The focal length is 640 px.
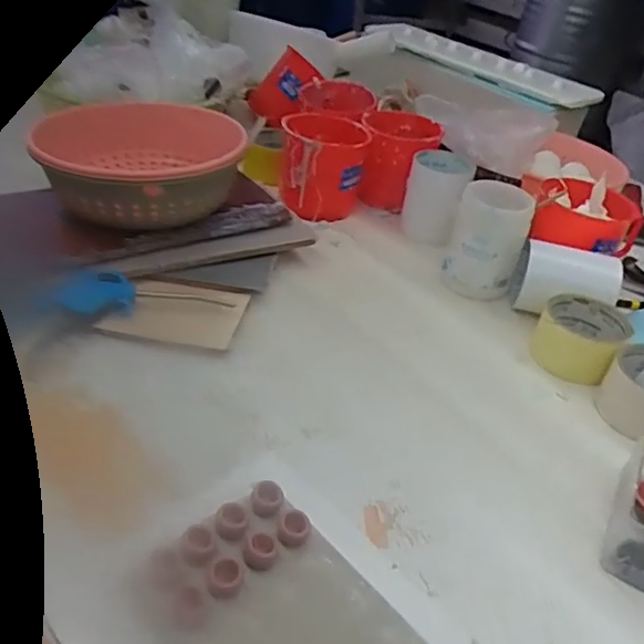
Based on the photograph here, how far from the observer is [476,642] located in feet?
1.356

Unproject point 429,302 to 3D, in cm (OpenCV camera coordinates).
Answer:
(12.7, -2.3, 75.4)

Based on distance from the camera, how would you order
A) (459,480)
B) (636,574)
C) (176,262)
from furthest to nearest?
(176,262) → (459,480) → (636,574)

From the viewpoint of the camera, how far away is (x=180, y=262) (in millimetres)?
702

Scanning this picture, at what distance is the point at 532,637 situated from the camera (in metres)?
0.419

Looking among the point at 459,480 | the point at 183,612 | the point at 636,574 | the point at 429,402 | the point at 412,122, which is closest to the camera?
the point at 183,612

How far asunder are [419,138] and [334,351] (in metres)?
0.365

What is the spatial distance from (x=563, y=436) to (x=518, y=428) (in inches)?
1.63

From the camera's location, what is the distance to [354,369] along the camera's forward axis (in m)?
0.644

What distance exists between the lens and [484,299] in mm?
762

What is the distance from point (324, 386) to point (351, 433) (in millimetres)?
63

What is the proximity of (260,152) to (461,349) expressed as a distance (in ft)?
1.369

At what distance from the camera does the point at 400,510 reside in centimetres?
49.6

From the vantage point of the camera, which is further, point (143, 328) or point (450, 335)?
point (450, 335)

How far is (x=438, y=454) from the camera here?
22.05 inches

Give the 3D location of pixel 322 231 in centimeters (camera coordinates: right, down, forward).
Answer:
(0.1, -11.9, 84.6)

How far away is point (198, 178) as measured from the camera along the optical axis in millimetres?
640

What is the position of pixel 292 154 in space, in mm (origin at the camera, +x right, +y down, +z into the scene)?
(-40, -231, 882)

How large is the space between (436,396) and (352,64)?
0.793m

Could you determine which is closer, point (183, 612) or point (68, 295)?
point (183, 612)

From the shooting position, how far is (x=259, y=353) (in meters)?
0.628

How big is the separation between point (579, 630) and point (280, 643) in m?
0.209

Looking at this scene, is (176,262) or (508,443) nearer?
(508,443)
